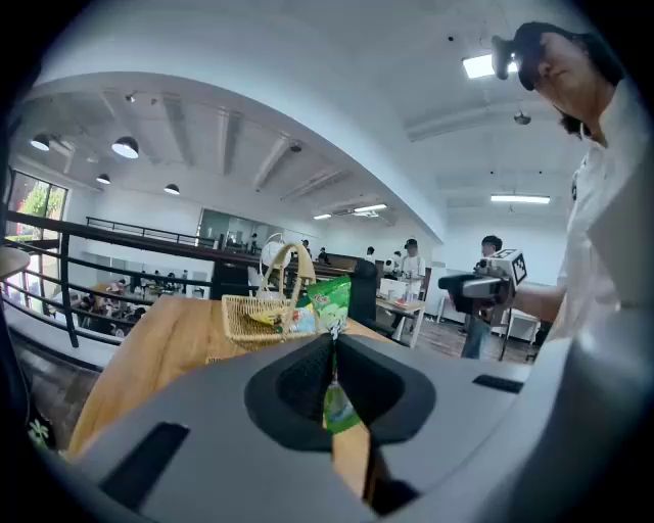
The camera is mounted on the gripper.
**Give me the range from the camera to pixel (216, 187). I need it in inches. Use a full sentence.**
From the viewpoint of this photo, pixel (216, 187) is 171.3 in away.

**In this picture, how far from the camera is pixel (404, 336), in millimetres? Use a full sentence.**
Pixel (404, 336) sits 2488 mm from the camera.

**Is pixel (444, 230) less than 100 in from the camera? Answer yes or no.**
No

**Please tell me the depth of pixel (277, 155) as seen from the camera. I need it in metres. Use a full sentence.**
Pixel (277, 155) is at a depth of 3.240 m.

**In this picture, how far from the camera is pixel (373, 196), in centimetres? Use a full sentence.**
The z-distance from the camera to pixel (373, 196) is 417.6 cm.

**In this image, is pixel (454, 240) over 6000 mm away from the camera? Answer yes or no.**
No

